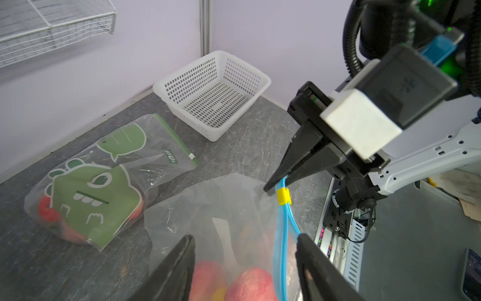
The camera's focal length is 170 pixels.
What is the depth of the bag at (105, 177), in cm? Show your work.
Physical span ≈ 18.9 cm
Endpoints: (82, 151), (139, 217)
Apparent span = √((139 − 82)² + (217 − 151)²) = 87 px
Distance from the camera = focal length × physical span ÷ apparent span = 170 × 18.9 ÷ 87 = 36.9 cm
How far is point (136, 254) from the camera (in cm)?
37.1
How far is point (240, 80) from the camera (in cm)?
70.2
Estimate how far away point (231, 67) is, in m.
0.69
